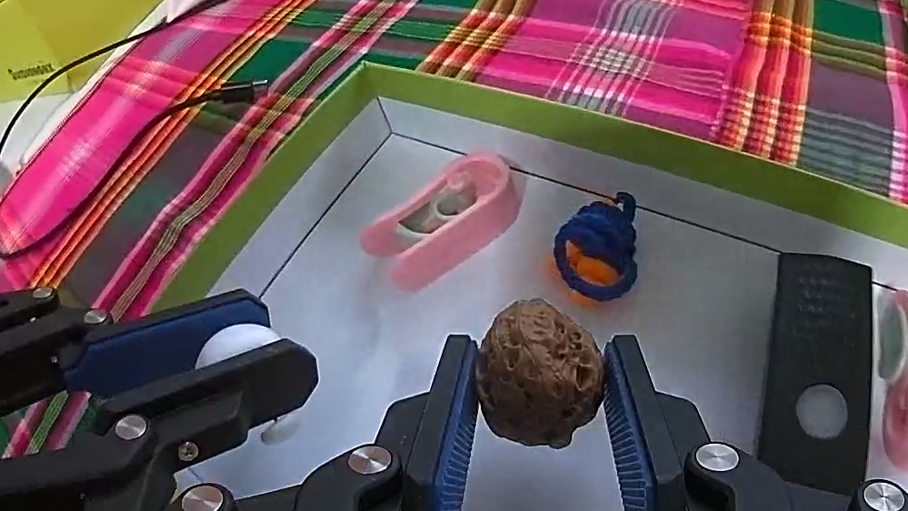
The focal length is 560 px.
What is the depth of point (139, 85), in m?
0.279
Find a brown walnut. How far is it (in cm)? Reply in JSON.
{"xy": [540, 385], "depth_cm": 10.4}
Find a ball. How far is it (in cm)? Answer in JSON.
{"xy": [233, 341], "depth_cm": 11.7}
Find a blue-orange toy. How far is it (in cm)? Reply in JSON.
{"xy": [596, 241], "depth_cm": 15.0}
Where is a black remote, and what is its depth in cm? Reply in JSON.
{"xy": [817, 366], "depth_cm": 11.3}
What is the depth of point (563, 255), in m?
0.154
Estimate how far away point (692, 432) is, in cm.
8.7
